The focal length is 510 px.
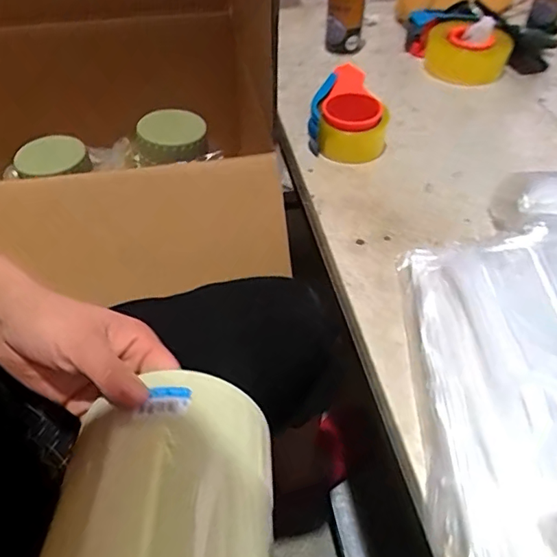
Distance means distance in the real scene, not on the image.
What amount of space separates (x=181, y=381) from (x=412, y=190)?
43.8 cm

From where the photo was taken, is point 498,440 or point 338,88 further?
point 338,88

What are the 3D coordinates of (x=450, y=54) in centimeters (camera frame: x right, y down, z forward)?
(29.2, -38.0, 87.0)

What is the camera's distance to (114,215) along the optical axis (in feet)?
2.88

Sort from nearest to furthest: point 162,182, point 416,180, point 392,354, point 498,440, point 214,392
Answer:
1. point 214,392
2. point 498,440
3. point 392,354
4. point 416,180
5. point 162,182

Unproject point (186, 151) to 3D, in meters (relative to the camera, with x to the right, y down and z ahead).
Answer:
(-0.121, -0.168, 0.674)

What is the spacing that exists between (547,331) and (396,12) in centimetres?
84.5

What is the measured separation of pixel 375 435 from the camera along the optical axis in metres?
0.79

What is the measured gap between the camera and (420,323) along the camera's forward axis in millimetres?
479

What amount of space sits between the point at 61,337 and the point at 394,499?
2.135 feet

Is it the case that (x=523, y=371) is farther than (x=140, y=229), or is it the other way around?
(x=140, y=229)

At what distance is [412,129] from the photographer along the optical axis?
0.74 meters

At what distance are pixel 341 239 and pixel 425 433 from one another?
0.819 feet

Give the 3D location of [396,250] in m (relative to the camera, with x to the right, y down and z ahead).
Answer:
(0.133, -0.032, 0.575)

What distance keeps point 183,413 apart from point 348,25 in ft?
2.58

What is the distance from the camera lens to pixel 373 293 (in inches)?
20.94

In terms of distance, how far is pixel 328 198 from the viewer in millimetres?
645

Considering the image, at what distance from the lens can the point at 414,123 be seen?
0.75 metres

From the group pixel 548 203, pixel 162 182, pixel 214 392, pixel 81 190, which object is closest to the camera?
pixel 214 392

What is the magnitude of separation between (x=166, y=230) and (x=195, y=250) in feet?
0.22

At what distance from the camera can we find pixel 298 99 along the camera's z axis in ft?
2.75

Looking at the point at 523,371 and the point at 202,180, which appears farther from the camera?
the point at 202,180

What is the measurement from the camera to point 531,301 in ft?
1.48
